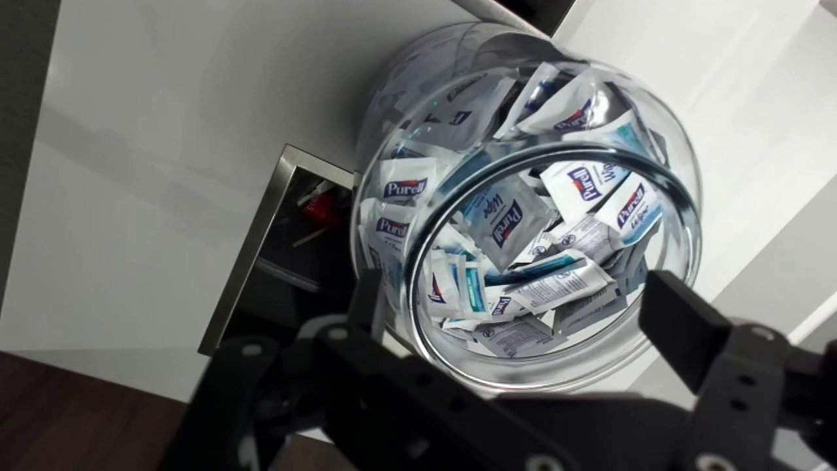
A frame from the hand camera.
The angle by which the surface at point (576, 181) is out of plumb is 81°.
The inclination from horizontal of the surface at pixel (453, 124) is 45°.
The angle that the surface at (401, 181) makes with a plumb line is 67°.
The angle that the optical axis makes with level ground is 61°.
